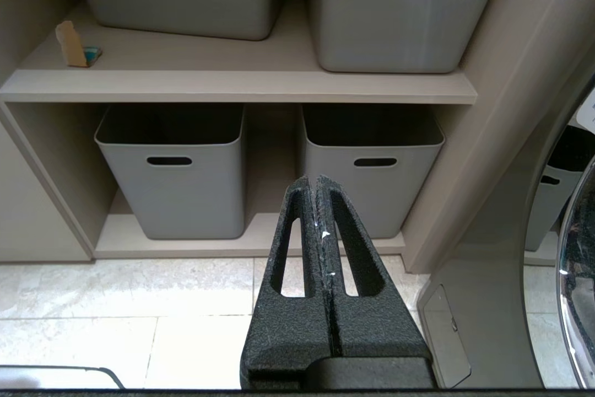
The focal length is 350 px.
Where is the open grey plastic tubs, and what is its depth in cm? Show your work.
Location: (172, 165)
Edge pixels: (112, 171), (243, 171)
Apparent span = 243 - 112 = 131 px
True span ~ 23.8 cm
Distance = focal length * true span / apparent span = 350 * 23.8 / 131 = 63.6 cm
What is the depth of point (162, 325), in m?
0.727
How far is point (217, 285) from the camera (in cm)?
79.3
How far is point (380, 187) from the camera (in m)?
0.709
